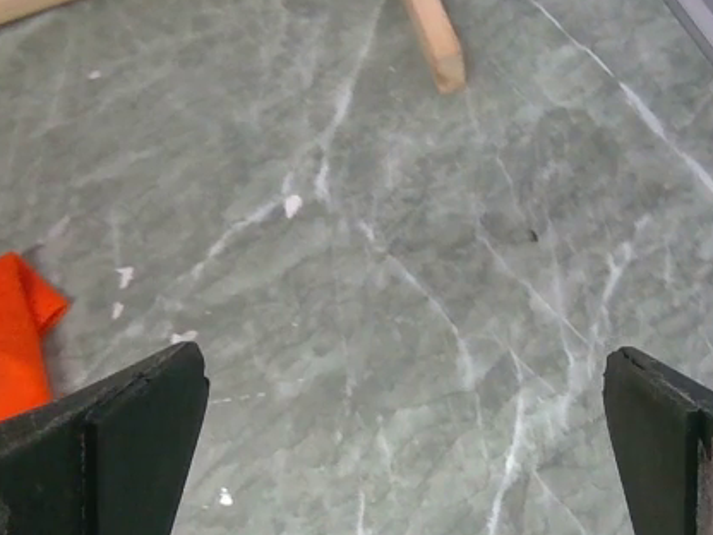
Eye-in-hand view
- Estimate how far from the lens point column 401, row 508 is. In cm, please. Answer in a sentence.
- In this image, the depth of point column 401, row 508 is roughly 24.2 centimeters.
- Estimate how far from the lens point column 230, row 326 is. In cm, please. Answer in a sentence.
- In this image, the depth of point column 230, row 326 is roughly 28.3 centimeters.
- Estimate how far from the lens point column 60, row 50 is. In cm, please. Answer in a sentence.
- In this image, the depth of point column 60, row 50 is roughly 36.2 centimeters.
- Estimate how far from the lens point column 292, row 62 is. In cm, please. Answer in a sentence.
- In this image, the depth of point column 292, row 62 is roughly 33.0 centimeters.
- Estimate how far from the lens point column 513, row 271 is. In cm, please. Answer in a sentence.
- In this image, the depth of point column 513, row 271 is roughly 26.7 centimeters.
